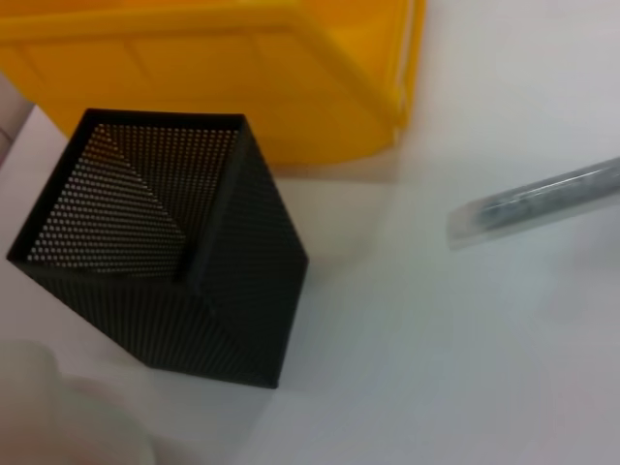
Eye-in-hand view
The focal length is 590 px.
[request] The pen holder at (166, 263) to the spot at pixel (399, 164), how far?
[reply] about 13.9 centimeters
[request] Looking at this photo, what's the depth of the bin at (243, 78)?
[reply] about 28.5 centimeters
[request] Estimate the true distance between the bin at (243, 78) and the glue stick at (542, 199).
[reply] about 15.6 centimeters
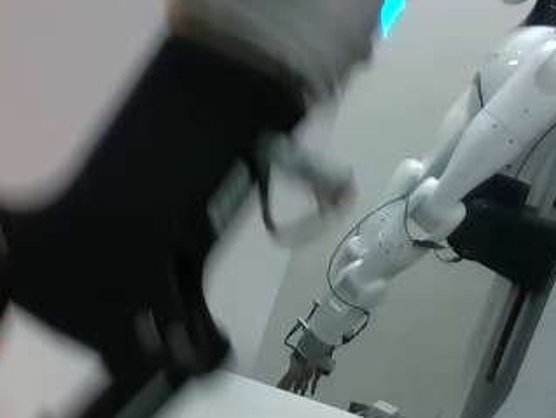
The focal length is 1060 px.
[request] The spot at pixel (114, 275) to the spot at pixel (453, 81), how far?
[reply] about 250.8 centimeters
[request] Looking at this photo, what's the depth of the spot at pixel (453, 81)?
[reply] about 277.1 centimeters
[request] Estimate the true distance between the spot at pixel (430, 165) and the spot at pixel (455, 175).
[reply] about 24.8 centimeters
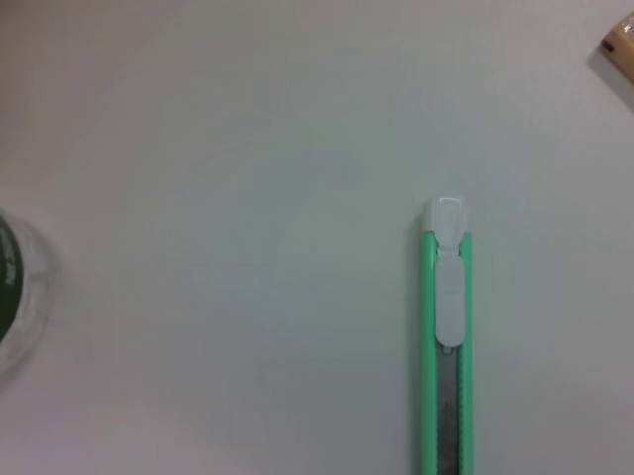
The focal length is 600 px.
[request] The knife at (446, 337) to the eraser at (619, 45), how far?
[reply] about 11.9 centimeters
[request] Looking at this photo, what's the depth of the knife at (446, 337)?
[reply] about 19.2 centimeters
[request] Estimate the true distance between the spot at pixel (63, 160) and the spot at pixel (430, 427).
[reply] about 15.6 centimeters
